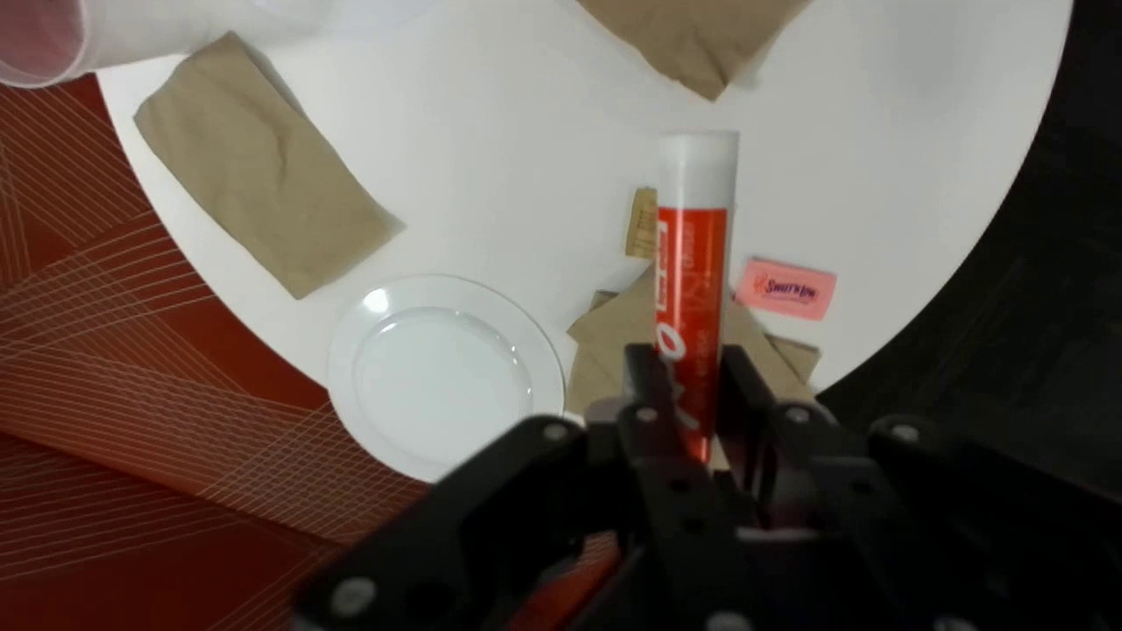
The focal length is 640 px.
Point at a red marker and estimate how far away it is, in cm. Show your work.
Pixel: (699, 254)
Opposite edges: (654, 293), (723, 298)
Size in pixels = √((723 − 654)² + (298 − 293)²) = 69 px
Real size ≈ 1.6 cm
Distance from the camera = focal length × real size ÷ size in pixels = 640 × 1.6 ÷ 69 = 14.8 cm
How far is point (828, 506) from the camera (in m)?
0.093
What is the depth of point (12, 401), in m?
0.909
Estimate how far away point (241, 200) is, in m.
0.452
